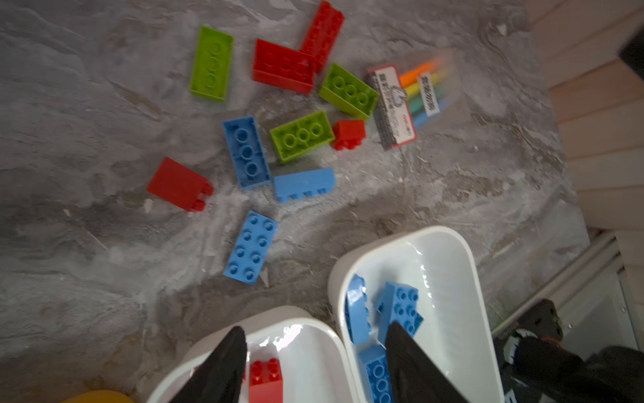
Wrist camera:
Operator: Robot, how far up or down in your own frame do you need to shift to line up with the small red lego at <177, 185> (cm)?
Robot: Up 1.5 centimeters
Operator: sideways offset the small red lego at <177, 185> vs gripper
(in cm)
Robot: Left 11.8 centimeters
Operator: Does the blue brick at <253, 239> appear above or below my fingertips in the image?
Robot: Above
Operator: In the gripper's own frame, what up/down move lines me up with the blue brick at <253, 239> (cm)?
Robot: Down 4.1 centimeters
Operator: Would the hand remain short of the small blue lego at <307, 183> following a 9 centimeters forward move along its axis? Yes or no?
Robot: Yes
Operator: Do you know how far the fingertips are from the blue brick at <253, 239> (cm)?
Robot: Approximately 14.8 centimeters
